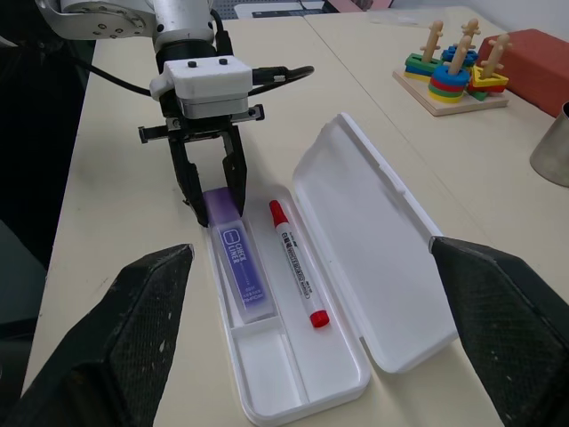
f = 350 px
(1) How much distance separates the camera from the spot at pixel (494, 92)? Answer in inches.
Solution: 20.3 in, roughly.
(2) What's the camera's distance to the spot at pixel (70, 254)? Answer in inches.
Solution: 11.9 in.
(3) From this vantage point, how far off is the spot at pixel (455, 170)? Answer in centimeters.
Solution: Its depth is about 41.0 cm.
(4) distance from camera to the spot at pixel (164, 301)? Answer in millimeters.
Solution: It's roughly 81 mm from the lens.
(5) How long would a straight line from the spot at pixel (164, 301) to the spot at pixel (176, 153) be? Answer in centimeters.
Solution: I get 22.2 cm.
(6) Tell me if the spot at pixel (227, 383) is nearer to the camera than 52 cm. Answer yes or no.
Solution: yes
